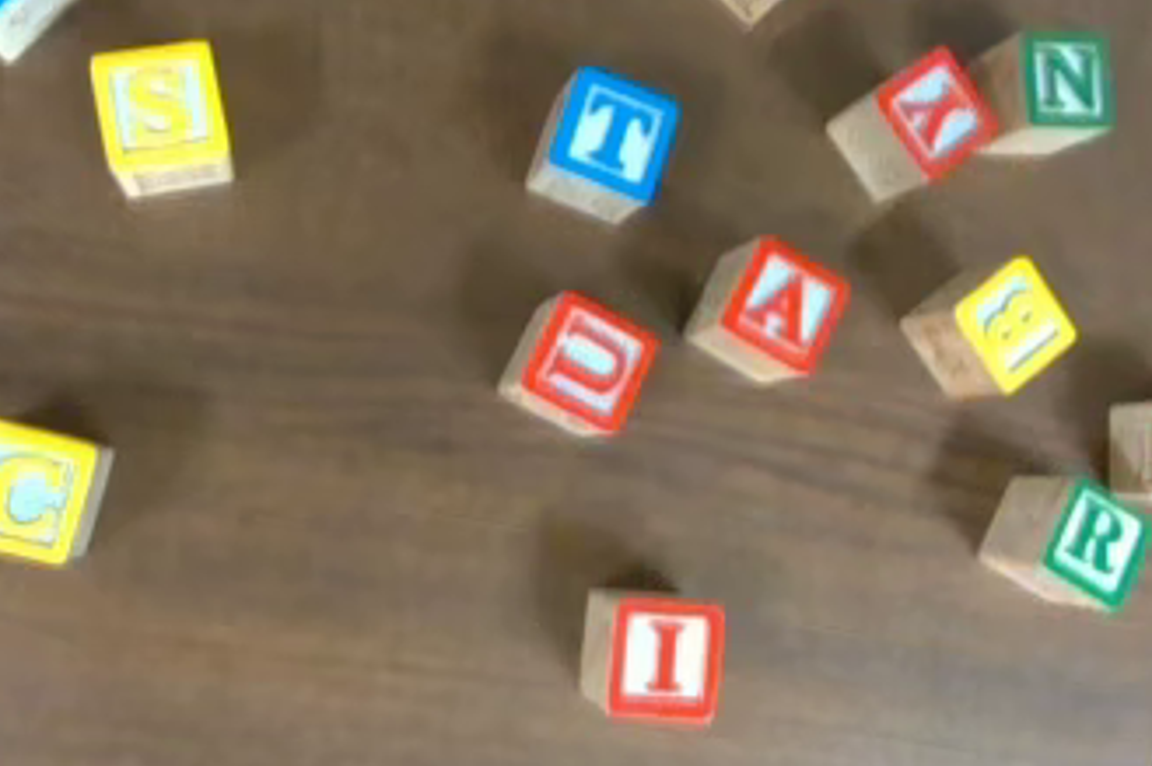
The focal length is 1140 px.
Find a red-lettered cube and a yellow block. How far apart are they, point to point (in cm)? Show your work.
Red-lettered cube: at (579, 365), depth ≈ 30.5 cm
Yellow block: at (1013, 323), depth ≈ 33.2 cm
Difference in the image plane ≈ 12.9 cm
Depth difference = 33.2 - 30.5 = 2.7 cm
Distance = sqrt(difference in the image plane^2 + depth difference^2) = sqrt(12.9^2 + 2.7^2) = 13.2 cm
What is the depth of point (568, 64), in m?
0.34
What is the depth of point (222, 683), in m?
0.31
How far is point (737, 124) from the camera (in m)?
0.35
